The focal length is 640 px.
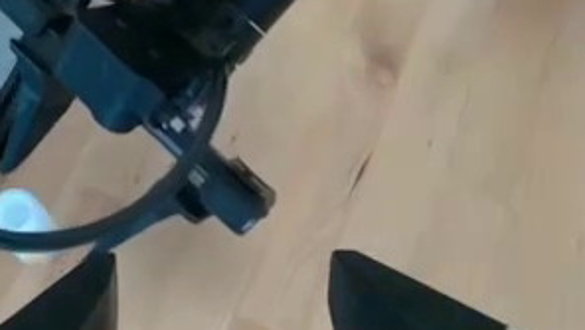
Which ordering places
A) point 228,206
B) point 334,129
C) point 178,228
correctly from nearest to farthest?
point 228,206 → point 178,228 → point 334,129

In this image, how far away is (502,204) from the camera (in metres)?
0.460

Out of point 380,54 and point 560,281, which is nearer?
point 560,281

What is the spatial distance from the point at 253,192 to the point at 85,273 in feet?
0.748

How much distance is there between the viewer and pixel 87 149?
44.1cm

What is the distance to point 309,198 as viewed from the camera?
0.446 meters

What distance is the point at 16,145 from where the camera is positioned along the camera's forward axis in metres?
0.347

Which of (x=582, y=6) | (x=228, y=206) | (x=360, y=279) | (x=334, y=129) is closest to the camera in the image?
(x=360, y=279)

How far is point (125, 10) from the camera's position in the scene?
0.290 m

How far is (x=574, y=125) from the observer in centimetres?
48.7

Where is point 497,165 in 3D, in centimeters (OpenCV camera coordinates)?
(13.6, 0.0, 46.9)

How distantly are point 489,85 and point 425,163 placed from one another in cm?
7.8

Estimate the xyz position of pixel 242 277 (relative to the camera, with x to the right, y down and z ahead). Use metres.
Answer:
(-0.034, 0.074, 0.421)

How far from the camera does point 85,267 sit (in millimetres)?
92

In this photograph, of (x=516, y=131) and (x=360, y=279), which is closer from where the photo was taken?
(x=360, y=279)

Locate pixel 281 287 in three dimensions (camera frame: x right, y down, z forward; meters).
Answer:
(-0.009, 0.080, 0.422)

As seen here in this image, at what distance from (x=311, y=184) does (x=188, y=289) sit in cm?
11.1

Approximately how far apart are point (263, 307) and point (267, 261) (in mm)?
30

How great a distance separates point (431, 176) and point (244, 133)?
0.132m

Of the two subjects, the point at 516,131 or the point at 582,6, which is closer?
the point at 516,131

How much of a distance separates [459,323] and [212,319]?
345 millimetres

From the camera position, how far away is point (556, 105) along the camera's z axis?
0.491m

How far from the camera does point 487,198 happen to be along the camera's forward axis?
1.510 ft
